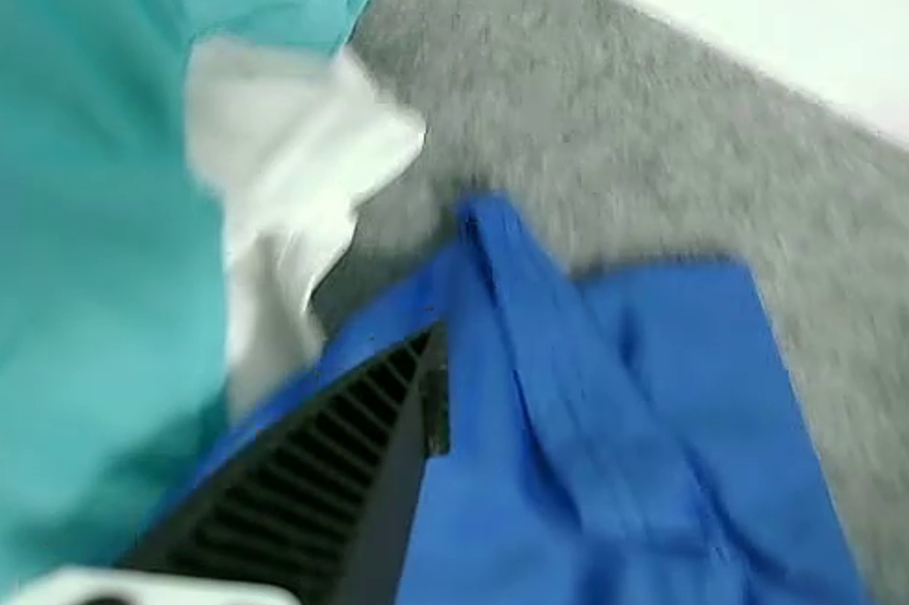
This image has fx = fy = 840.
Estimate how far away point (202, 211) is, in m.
0.214
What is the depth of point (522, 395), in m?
0.228
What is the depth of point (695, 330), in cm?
24.7
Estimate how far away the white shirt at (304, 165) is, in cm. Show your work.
Physical span ≈ 8.7 cm
Edges: (304, 52), (304, 365)
Apparent span = 365 − 52 = 313 px
Depth = focal length × physical span ÷ apparent span = 840 × 8.7 ÷ 313 = 23.3 cm
